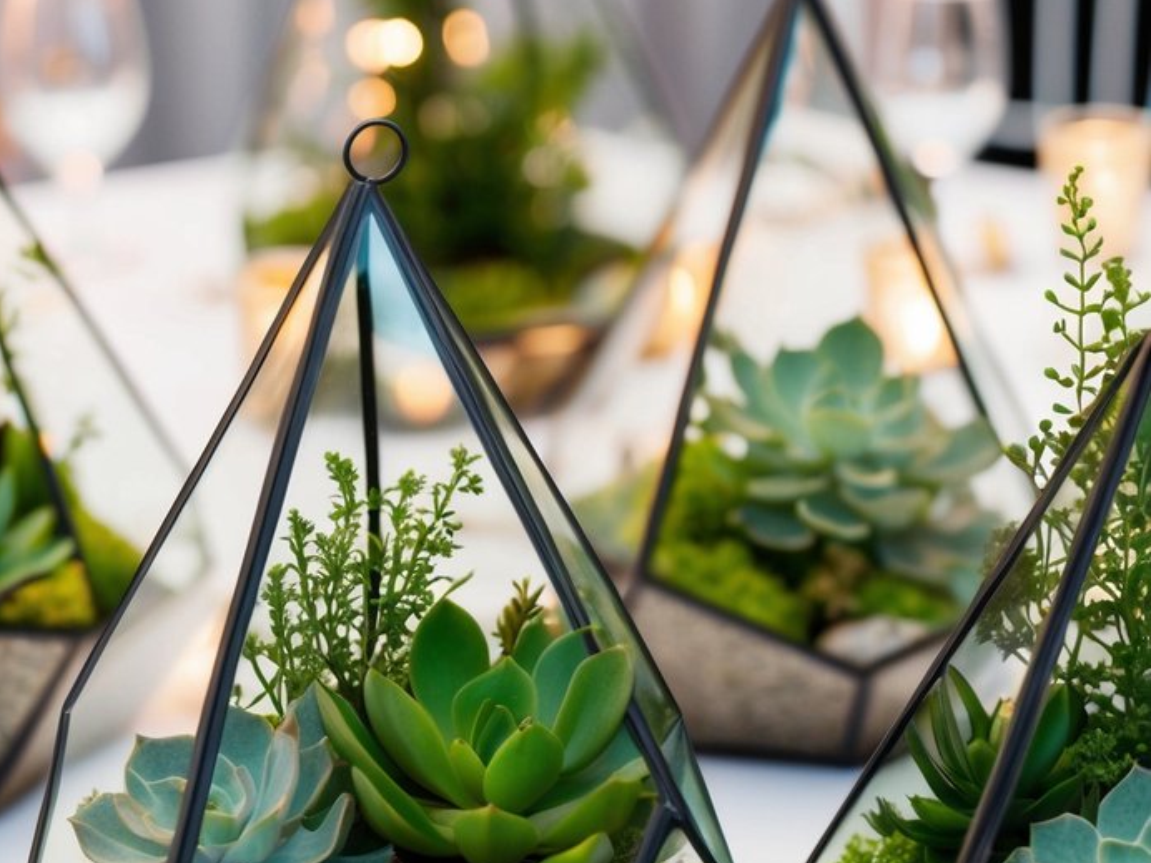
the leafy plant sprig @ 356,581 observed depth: 91 cm
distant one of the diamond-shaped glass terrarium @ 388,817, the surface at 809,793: the surface at 809,793
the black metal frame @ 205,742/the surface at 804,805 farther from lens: the surface at 804,805
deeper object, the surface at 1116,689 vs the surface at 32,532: the surface at 32,532
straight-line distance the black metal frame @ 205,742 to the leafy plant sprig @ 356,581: 7 cm
